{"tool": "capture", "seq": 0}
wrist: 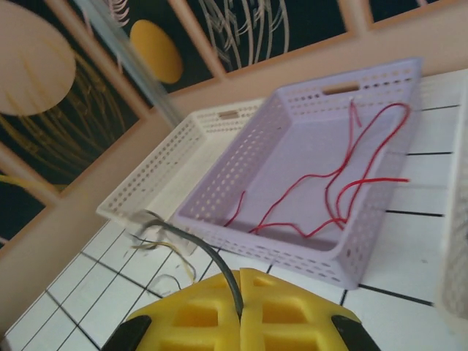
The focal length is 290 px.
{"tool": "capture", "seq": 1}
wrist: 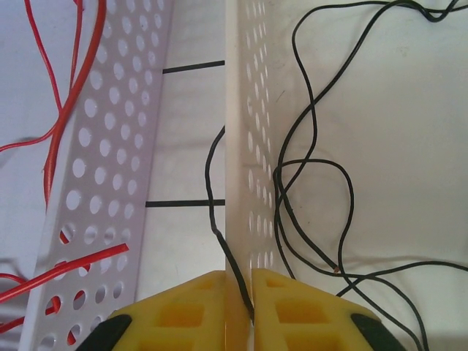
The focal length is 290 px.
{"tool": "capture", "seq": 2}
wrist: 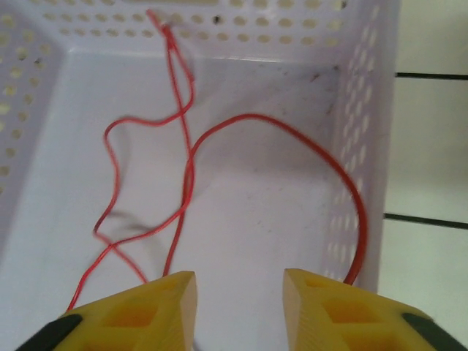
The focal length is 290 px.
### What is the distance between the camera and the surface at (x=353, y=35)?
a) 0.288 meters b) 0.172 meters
b

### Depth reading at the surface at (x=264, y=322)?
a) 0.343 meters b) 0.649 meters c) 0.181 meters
c

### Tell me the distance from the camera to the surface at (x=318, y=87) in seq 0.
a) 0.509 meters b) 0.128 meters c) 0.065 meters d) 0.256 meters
a

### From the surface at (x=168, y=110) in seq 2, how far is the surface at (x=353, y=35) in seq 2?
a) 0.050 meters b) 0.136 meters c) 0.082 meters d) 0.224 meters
b

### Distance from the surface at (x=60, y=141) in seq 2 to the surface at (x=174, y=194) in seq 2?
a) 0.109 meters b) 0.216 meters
a

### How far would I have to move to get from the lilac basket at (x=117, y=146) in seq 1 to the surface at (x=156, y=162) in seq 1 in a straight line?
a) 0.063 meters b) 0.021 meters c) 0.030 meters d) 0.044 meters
d

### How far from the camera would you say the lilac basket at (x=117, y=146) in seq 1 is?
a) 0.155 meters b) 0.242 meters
a

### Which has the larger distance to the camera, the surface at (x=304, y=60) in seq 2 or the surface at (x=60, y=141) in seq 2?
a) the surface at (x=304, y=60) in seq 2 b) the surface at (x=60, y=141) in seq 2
b

